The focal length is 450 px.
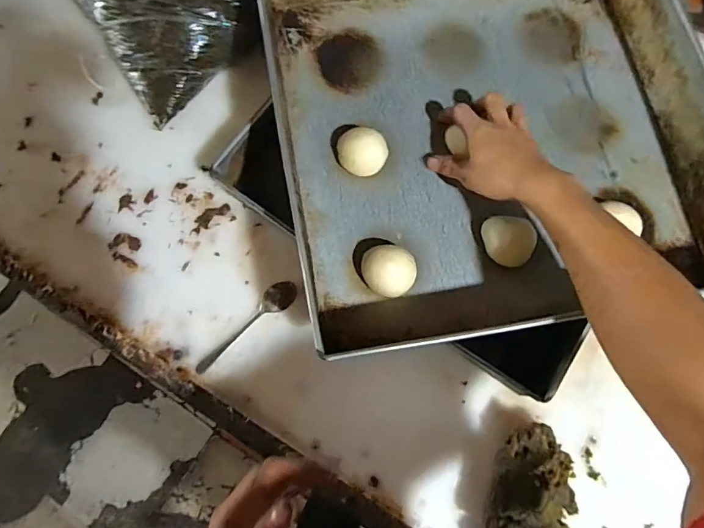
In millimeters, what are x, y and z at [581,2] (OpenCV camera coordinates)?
(269, -305, 531)

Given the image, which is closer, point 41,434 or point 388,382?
point 388,382

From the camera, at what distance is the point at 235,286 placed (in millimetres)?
501

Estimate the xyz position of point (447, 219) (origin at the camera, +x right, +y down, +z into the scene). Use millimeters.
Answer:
(99, -46, 465)

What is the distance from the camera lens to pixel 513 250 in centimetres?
43.5

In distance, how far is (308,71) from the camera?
1.643ft

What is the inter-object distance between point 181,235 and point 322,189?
176 millimetres

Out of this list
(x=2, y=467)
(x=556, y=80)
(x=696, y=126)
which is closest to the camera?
(x=696, y=126)

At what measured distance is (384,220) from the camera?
1.516ft

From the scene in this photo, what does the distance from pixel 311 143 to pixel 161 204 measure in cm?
19.2

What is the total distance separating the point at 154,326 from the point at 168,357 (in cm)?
3.7

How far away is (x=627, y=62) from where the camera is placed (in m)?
0.51

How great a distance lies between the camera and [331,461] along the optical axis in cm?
45.9

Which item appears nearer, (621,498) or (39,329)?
(621,498)

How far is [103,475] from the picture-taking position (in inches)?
49.87

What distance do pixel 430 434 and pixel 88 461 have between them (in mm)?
1224

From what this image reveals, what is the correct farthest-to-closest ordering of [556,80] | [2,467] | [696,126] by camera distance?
[2,467] > [556,80] > [696,126]

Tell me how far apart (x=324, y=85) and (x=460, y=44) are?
0.16 metres

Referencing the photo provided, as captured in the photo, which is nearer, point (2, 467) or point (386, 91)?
point (386, 91)

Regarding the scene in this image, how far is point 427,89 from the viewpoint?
0.50 metres

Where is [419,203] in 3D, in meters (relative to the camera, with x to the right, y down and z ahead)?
(0.070, -0.063, 0.470)

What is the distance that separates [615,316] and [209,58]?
1.632 feet

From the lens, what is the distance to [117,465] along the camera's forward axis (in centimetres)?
127.4
